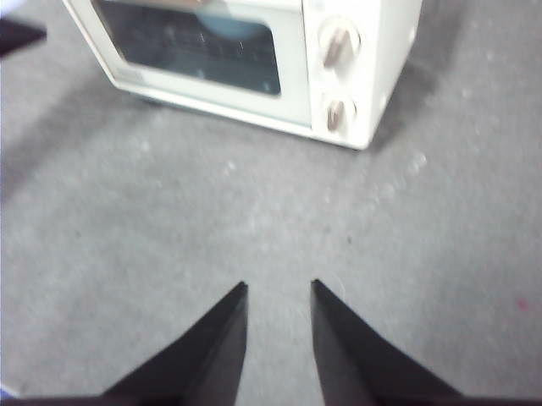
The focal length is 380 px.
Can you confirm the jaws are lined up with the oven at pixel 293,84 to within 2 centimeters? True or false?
false
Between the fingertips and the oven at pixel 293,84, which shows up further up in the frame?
the oven at pixel 293,84
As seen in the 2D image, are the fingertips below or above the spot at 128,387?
above
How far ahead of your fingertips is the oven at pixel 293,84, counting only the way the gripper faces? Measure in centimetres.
roughly 30.1 centimeters
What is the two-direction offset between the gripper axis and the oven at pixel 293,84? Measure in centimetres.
right: 1.6 centimeters and up: 4.3 centimeters
